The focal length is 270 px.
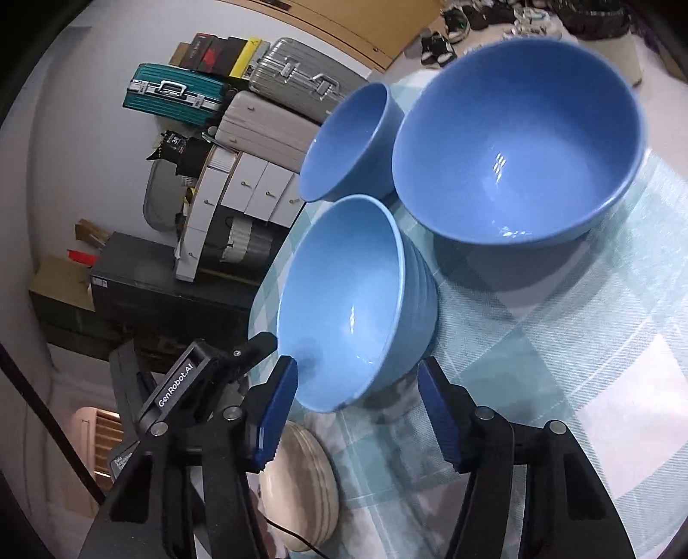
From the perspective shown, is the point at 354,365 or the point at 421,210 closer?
the point at 421,210

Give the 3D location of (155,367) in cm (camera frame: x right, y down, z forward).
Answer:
(-209.3, 72.9, 209.7)

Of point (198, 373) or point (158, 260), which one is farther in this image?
point (158, 260)

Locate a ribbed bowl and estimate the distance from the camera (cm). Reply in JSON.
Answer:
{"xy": [344, 301], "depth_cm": 28.2}

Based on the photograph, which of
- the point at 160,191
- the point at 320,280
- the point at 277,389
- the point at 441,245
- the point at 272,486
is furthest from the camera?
the point at 160,191

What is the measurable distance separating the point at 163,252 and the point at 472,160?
2.243 metres

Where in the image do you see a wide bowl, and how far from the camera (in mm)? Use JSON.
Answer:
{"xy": [516, 159], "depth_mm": 166}

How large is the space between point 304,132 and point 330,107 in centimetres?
19.4

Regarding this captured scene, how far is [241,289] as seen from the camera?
1.959 metres

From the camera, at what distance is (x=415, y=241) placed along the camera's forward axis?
0.846ft

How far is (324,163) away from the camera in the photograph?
0.335 metres

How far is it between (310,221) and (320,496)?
44.2 cm

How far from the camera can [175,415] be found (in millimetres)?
121

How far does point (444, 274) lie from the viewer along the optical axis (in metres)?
0.222

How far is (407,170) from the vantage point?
0.568ft

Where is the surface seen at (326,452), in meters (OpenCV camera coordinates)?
(-0.037, 0.196, 0.294)

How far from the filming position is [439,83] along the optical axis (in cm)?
15.9

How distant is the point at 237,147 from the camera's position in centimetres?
111.4

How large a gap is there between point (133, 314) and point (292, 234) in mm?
1930
